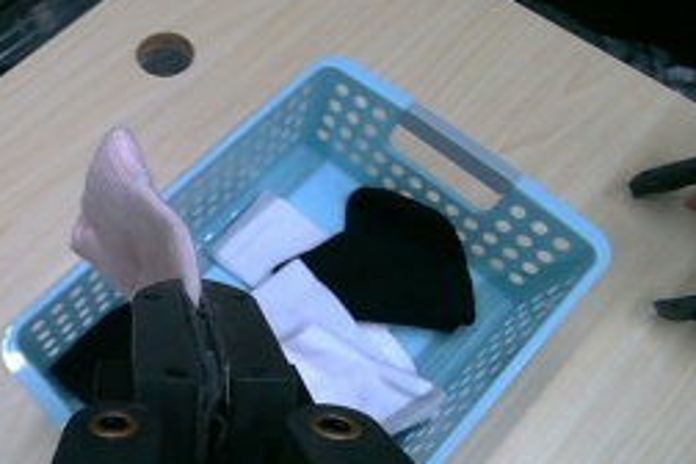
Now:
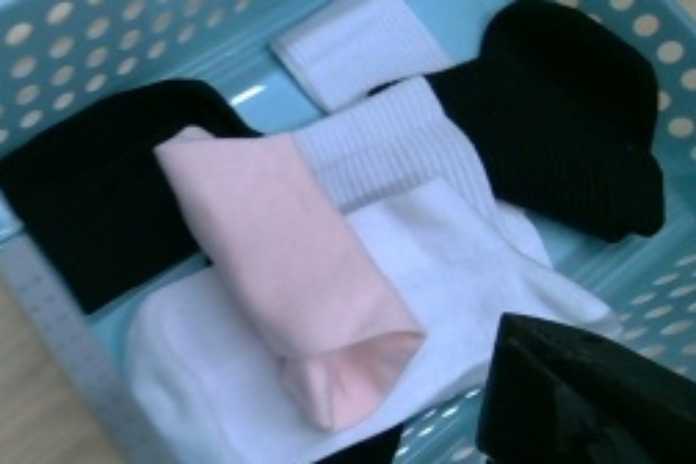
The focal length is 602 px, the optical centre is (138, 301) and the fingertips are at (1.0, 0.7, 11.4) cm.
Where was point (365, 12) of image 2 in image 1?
[262, 217]
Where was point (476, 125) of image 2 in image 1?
[342, 279]
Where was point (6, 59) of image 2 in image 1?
[53, 320]
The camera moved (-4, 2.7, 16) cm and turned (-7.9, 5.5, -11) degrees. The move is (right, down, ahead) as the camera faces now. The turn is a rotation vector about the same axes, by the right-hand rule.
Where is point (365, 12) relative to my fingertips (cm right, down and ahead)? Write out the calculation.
Same point in image 1: (262, 217)
Lens distortion: small
Without the rotation = (262, 217) rotated by (7.9, -5.5, 11) degrees = (227, 153)
Disparity in y = 153 − 12 = 141 px
Pixels from centre = 153 − 301 = -148 px
Depth = (focal length × move down − pixels from centre × move ahead) / disparity = (602 × 2.7 − (-148) × 16) / 141 = (1625.4 − (-2368)) / 141 = 3993.4 / 141 = 28.3 cm
Right of the camera ≈ 10.8 cm
Down from the camera ≈ -13.8 cm
Offset = (right, down, depth) − fingertips = (10.8, -13.8, 28.3) − (1.0, 0.7, 11.4) = (9.8, -14.5, 16.9) cm
Would the fingertips close on that exact spot? no
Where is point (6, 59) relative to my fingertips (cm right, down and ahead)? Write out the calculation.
Same point in image 1: (53, 320)
Lens distortion: small
Without the rotation = (53, 320) rotated by (7.9, -5.5, 11) degrees = (-2, 214)
Disparity in y = 214 − 59 = 155 px
Pixels from centre = 214 − 301 = -87 px
Depth = (focal length × move down − pixels from centre × move ahead) / disparity = (602 × 2.7 − (-87) × 16) / 155 = (1625.4 − (-1392)) / 155 = 3017.4 / 155 = 19.5 cm
Right of the camera = (x − centre x) × depth / focal length = (6 − 138) × 19.5 / 602 = -4.3 cm
Down from the camera = (y − centre y) × depth / focal length = (59 − 301) × 19.5 / 602 = -7.8 cm
Offset = (right, down, depth) − fingertips = (-4.3, -7.8, 19.5) − (1.0, 0.7, 11.4) = (-5.3, -8.5, 8.1) cm
Would the fingertips close on that exact spot? no
